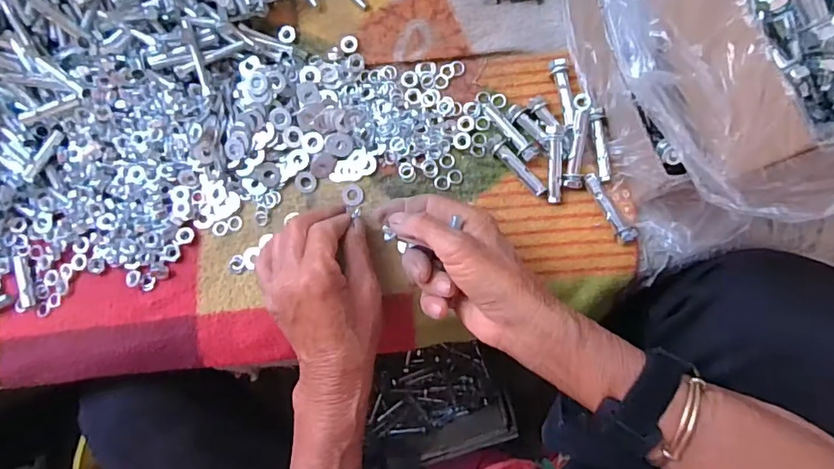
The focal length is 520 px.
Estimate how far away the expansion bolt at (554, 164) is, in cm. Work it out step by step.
Edges: (554, 125), (556, 204)
Actual size ≈ 5.9 cm
Apparent size = √((556 - 554)² + (204 - 125)²) = 79 px
Depth = focal length · actual size / apparent size = 520 · 5.9 / 79 = 38.8 cm
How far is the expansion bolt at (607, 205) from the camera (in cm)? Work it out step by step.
Edges: (584, 176), (632, 242)
Actual size ≈ 6.1 cm
Apparent size = √((632 - 584)² + (242 - 176)²) = 82 px
Depth = focal length · actual size / apparent size = 520 · 6.1 / 82 = 38.7 cm
